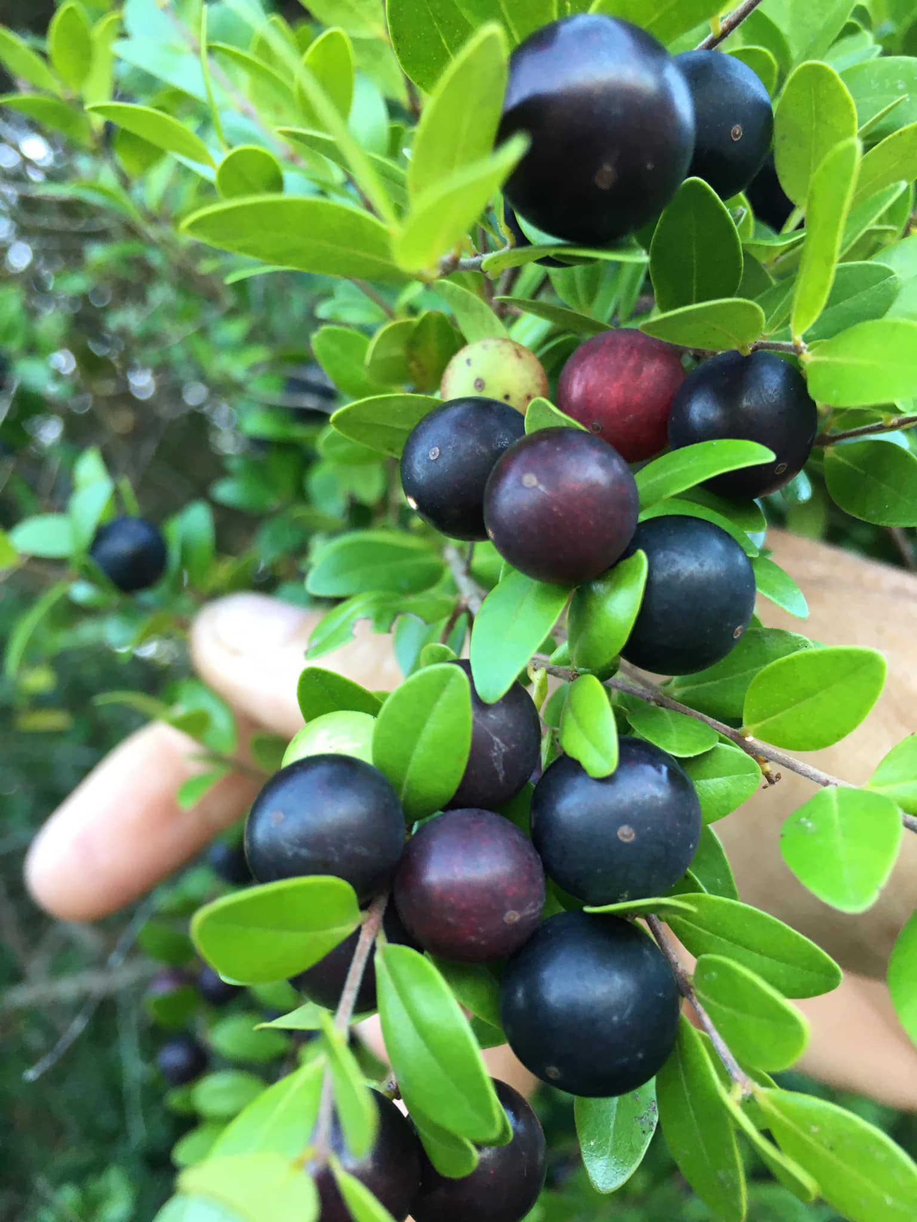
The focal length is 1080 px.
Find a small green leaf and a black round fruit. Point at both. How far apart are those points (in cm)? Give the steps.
Small green leaf: pixel (824, 233), depth ≈ 10.2 cm
Black round fruit: pixel (597, 129), depth ≈ 9.7 cm
Offset in the image plane ≈ 2.4 cm
Depth offset = 10.2 - 9.7 = 0.5 cm
Straight-line distance = √(offset in the image plane² + depth offset²) = √(2.4² + 0.5²) = 2.5 cm
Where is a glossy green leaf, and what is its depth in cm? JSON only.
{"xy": [299, 236], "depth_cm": 10.2}
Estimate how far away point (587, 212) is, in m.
0.102
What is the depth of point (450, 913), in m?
0.104
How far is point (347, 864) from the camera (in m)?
0.102
